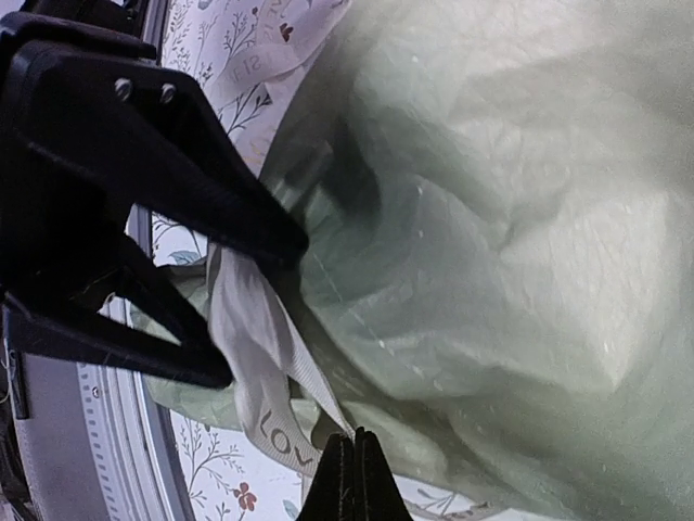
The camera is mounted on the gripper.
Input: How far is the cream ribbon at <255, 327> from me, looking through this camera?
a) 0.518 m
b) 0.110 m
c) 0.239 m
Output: b) 0.110 m
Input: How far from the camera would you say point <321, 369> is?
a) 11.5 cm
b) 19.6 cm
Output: a) 11.5 cm
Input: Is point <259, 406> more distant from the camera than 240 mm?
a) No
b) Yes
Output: a) No
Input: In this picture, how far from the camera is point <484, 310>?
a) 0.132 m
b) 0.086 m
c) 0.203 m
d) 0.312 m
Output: b) 0.086 m
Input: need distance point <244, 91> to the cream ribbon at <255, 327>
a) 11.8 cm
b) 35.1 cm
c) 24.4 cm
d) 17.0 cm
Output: d) 17.0 cm
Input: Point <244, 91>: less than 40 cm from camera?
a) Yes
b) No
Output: a) Yes
